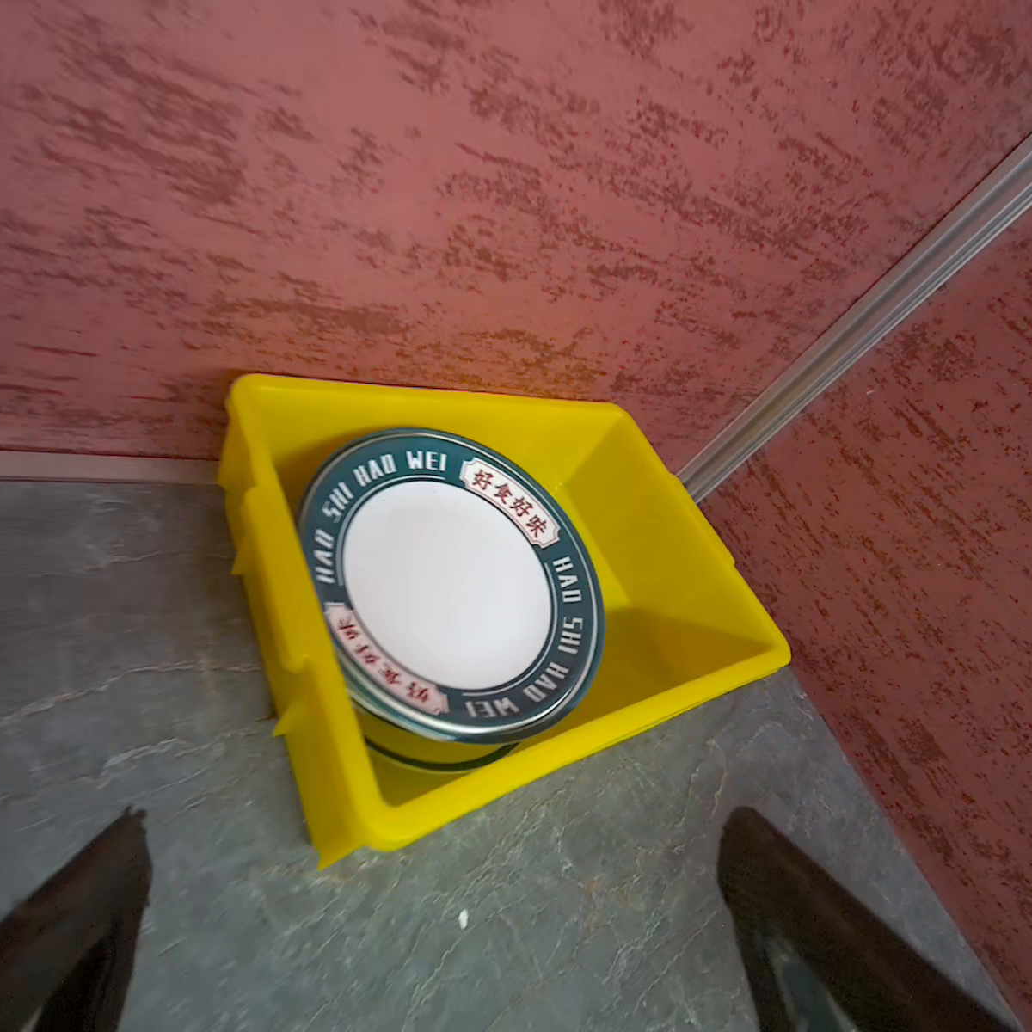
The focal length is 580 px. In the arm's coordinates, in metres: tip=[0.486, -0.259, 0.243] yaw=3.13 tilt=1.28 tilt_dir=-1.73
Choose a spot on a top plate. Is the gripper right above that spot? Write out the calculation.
Top plate: at (446, 574)
Going straight down, the gripper lands at: (191, 1006)
Error right in the picture ≈ 0.088 m
Error up in the picture ≈ 0.196 m
Picture right, in the arm's axes = (cos(yaw), sin(yaw)) = (cos(3.13), sin(3.13)) = (-1.000, 0.012)
Picture up, in the arm's axes = (-sin(yaw), cos(yaw)) = (-0.012, -1.000)
Move = error right * picture right + error up * picture up = 0.088 * (-1.000, 0.012) + 0.196 * (-0.012, -1.000) = (-0.090, -0.195) m
New position = tip + move = (0.486, -0.259) + (-0.090, -0.195) = (0.396, -0.454) m
Distance to move = sqrt((-0.090)^2 + (-0.195)^2) = 0.215 m
Lined up (within 0.02 m)? 0.215 >= 0.02, so no
